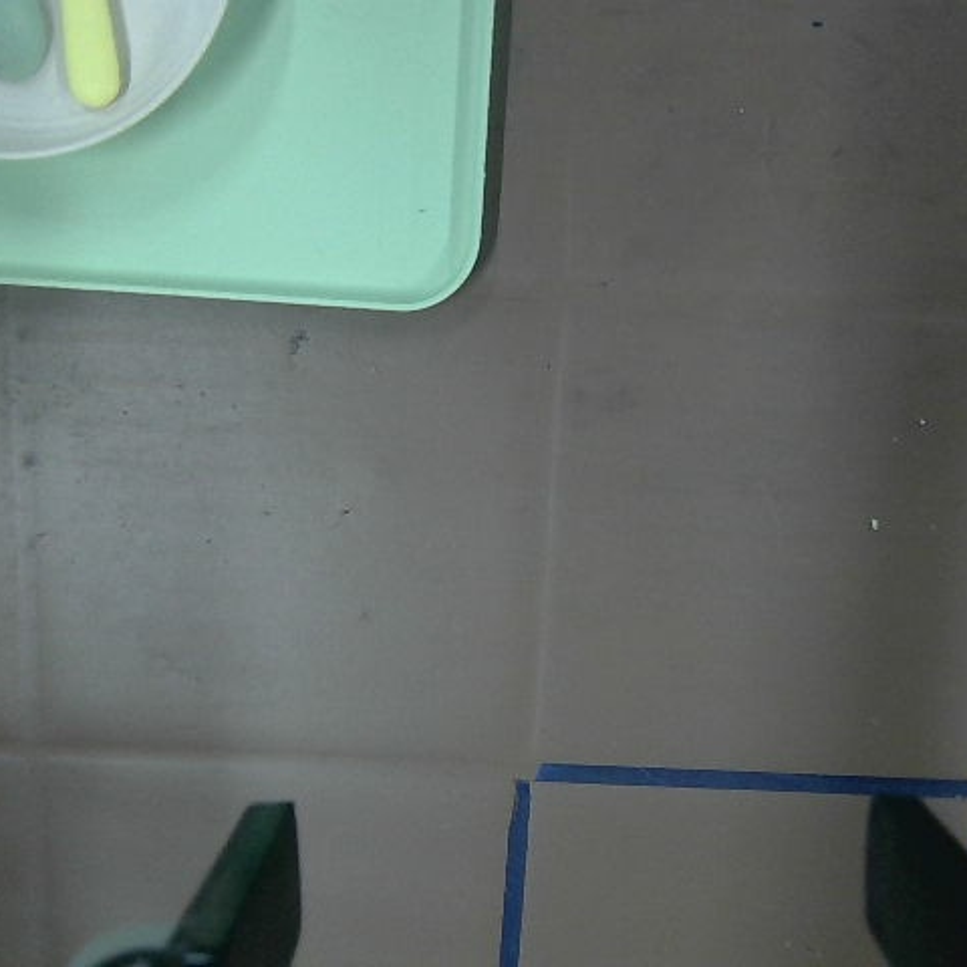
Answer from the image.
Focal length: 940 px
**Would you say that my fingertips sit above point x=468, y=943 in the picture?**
yes

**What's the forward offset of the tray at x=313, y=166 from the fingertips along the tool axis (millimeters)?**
269 mm

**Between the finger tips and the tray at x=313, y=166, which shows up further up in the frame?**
the tray at x=313, y=166

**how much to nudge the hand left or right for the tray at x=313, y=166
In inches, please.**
left 3.9 in

